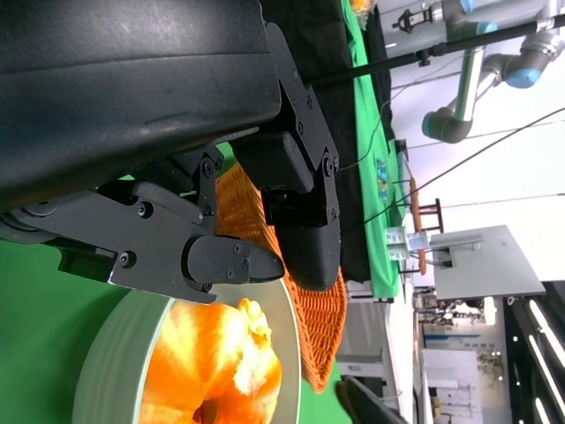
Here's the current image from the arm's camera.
(1) How much further from the camera does pixel (520, 43) appear to be than pixel (262, 235), in feet?
Solution: The depth of pixel (520, 43) exceeds that of pixel (262, 235) by 4.0 ft.
(2) How much further from the camera does pixel (455, 225) appear to be than pixel (155, 374), in feet?
Solution: The depth of pixel (455, 225) exceeds that of pixel (155, 374) by 6.3 ft.
(3) How much further from the camera does pixel (434, 137) appear to be than pixel (75, 331), in feet?
Solution: The depth of pixel (434, 137) exceeds that of pixel (75, 331) by 4.3 ft.
(4) I'd like the distance from the camera to pixel (526, 42). Use feet.
Solution: The image puts pixel (526, 42) at a depth of 4.7 ft.
